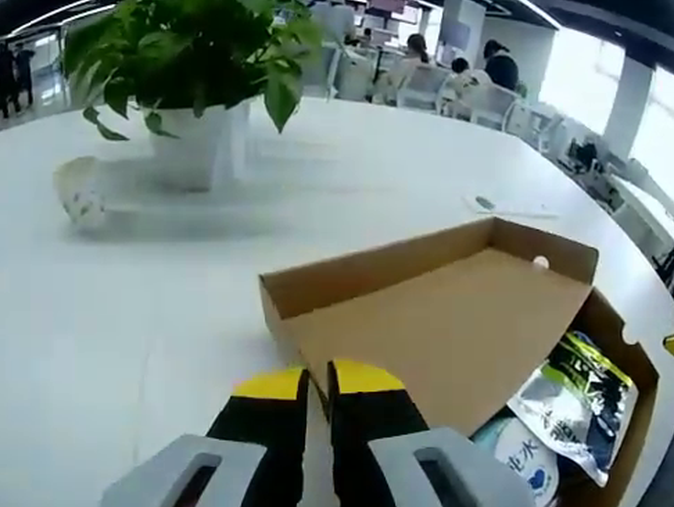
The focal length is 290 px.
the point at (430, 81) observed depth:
2291 millimetres
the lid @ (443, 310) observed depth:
218 millimetres
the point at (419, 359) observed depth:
172 millimetres
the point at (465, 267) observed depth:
285 millimetres
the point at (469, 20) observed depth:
4156 millimetres
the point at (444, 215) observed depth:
432 millimetres
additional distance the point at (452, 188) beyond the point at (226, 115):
204 millimetres
